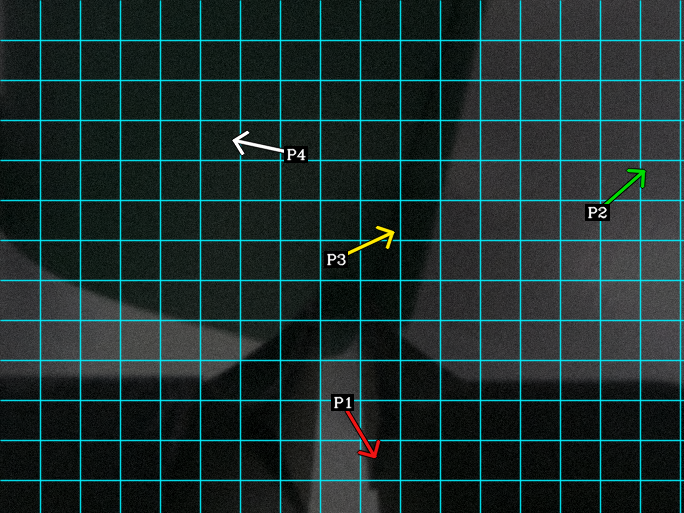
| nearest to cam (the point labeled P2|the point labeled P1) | The point labeled P1 |
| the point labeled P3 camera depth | 5.6 in |
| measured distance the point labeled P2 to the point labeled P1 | 4.1 in |
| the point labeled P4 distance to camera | 6.1 in |
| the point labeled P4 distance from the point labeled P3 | 2.7 in |
